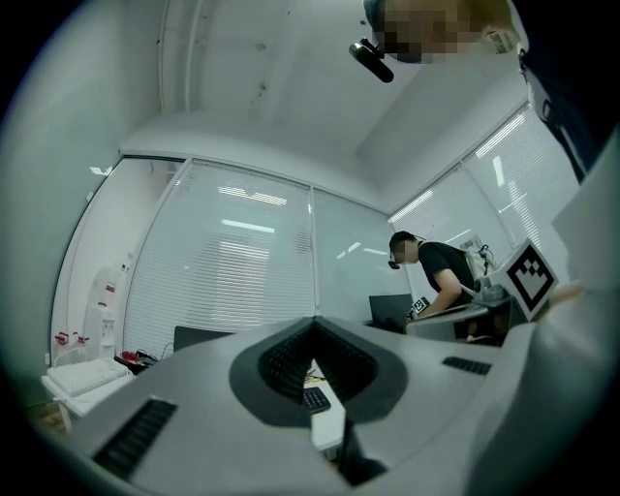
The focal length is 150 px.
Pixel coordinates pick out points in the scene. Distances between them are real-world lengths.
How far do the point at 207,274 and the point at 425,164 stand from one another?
7.935ft

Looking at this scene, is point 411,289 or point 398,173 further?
point 398,173

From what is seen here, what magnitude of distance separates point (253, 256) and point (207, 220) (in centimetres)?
44.0

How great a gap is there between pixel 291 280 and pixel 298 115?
94.15 inches

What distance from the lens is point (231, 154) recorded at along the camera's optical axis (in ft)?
4.062

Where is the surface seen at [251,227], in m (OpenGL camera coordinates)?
(-0.453, 0.158, -1.059)

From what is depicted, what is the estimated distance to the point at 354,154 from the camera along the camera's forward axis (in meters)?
2.411

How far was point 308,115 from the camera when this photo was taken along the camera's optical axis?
1.802 meters

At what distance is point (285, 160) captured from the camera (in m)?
1.525

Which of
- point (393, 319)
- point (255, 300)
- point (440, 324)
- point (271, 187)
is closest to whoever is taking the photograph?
point (440, 324)

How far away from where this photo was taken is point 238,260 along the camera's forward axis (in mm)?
919

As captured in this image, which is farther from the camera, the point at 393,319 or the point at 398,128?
the point at 398,128

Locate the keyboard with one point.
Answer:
(315,398)

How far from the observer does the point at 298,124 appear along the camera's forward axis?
6.256 ft

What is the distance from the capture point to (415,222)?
1.547 meters

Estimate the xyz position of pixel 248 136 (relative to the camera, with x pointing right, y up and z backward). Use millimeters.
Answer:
(-779, 1393, -1480)

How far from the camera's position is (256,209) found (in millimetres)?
1141

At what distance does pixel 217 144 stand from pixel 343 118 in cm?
188.7
